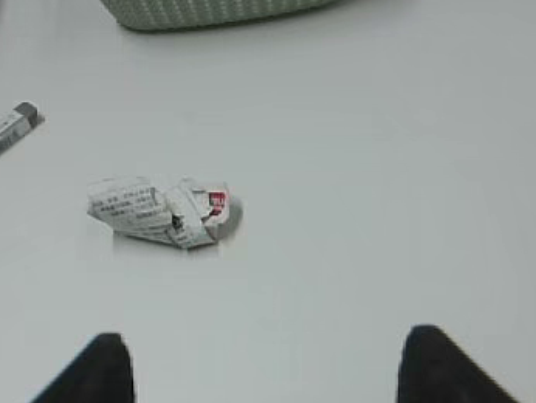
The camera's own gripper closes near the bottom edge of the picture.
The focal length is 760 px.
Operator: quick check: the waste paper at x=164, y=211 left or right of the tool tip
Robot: left
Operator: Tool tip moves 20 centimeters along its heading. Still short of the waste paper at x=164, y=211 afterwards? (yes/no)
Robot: yes
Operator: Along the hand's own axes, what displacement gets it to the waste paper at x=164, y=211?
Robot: left 5.0 centimeters; down 8.3 centimeters; forward 27.1 centimeters
